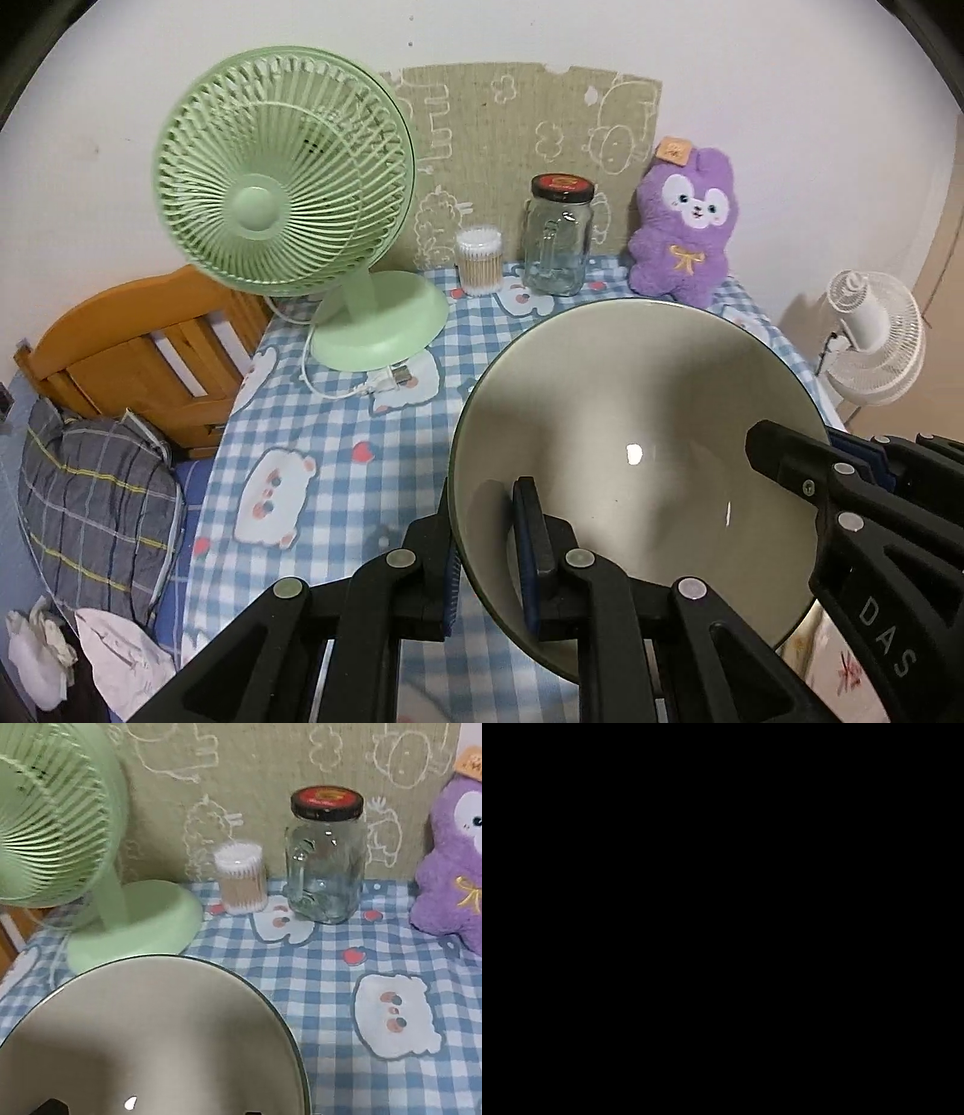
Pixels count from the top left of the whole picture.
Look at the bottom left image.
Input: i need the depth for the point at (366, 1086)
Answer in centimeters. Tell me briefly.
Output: Relative to the camera, the point at (366, 1086) sits at a depth of 28.0 cm.
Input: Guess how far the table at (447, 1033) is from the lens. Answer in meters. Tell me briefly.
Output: Along the camera's viewing axis, the table at (447, 1033) is 0.307 m out.
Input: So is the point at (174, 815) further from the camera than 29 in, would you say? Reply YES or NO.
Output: NO
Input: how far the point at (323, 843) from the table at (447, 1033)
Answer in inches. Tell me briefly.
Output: From the point at (323, 843) to the table at (447, 1033) it is 8.3 in.
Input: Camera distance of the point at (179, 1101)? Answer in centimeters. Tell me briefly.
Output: The point at (179, 1101) appears at a camera distance of 15.6 cm.
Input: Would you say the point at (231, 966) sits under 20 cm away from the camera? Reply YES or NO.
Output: NO
